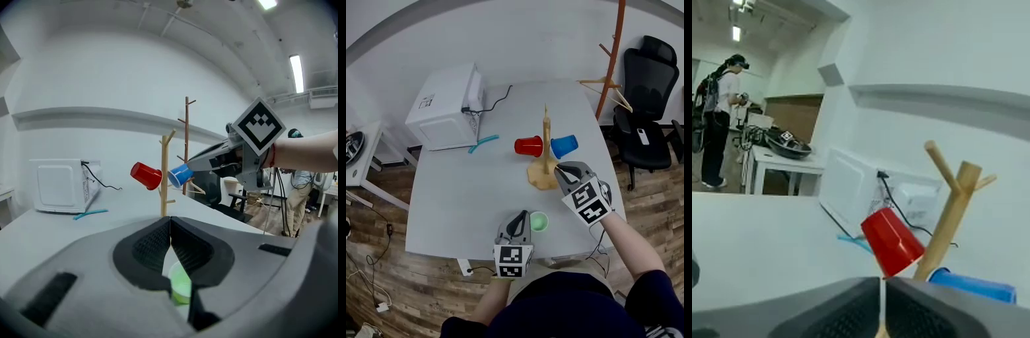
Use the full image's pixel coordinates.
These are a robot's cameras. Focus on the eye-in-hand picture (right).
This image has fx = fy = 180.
**Question:** Report the longest visible dimension of the red cup near 890,240. I need it in centimetres. Format: JSON
**Answer:** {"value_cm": 7.3}

**Question:** Would a ruler show the red cup near 890,240 as wider than 2.7 cm? Format: JSON
**Answer:** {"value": true}

